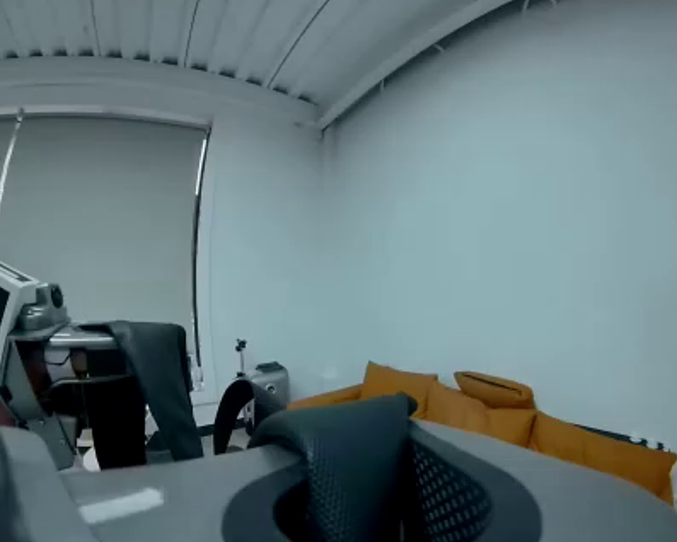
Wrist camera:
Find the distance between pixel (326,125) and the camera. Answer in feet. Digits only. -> 8
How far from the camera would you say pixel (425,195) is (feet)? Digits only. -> 5
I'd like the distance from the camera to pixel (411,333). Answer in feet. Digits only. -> 5
